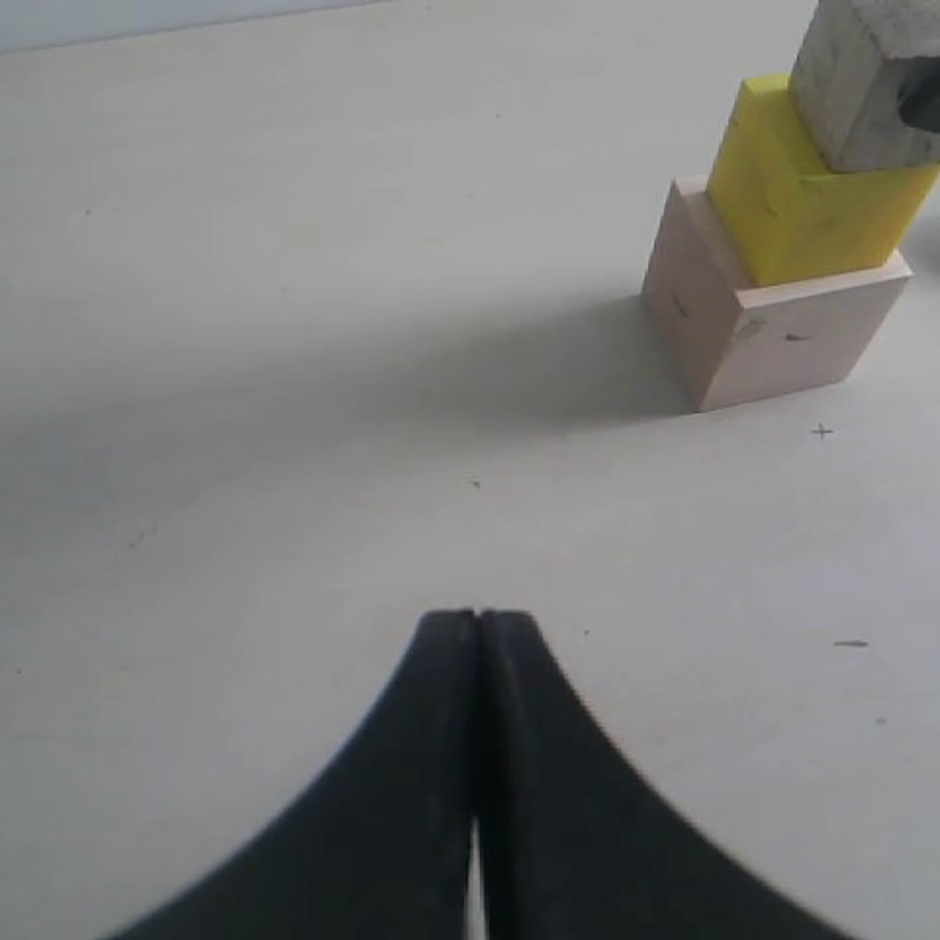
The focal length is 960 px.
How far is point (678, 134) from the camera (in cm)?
57.5
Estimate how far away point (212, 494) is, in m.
0.433
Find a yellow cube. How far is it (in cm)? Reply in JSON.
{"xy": [803, 220], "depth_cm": 37.6}
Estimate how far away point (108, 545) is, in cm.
41.8
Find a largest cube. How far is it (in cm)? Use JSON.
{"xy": [747, 343], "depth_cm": 42.3}
